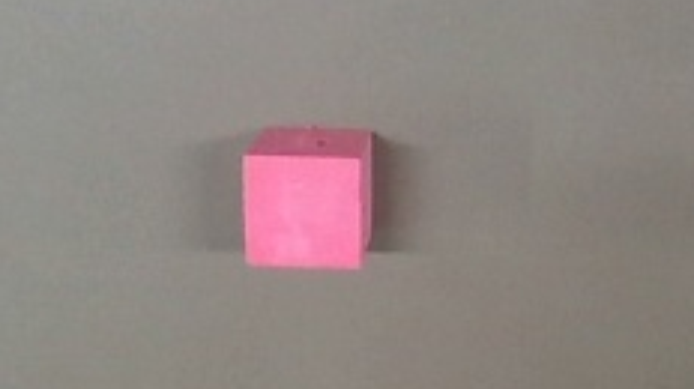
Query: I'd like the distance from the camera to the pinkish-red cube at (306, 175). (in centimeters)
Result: 58.2 cm
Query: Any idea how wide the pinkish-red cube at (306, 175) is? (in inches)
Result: 2.5 in
